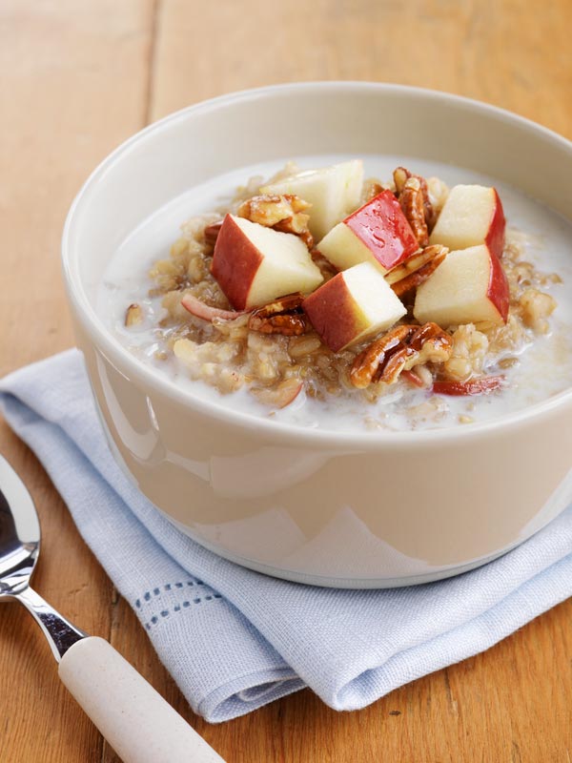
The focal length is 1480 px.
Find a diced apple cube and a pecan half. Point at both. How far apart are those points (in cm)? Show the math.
Diced apple cube: pixel (260, 263), depth ≈ 37.4 cm
Pecan half: pixel (399, 354), depth ≈ 36.0 cm
Gap in the image plane ≈ 4.1 cm
Depth gap = 37.4 - 36.0 = 1.4 cm
Distance = √(gap in the image plane² + depth gap²) = √(4.1² + 1.4²) = 4.3 cm
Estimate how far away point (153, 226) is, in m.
0.447
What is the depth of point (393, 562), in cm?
35.7
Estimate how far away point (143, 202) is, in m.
0.444
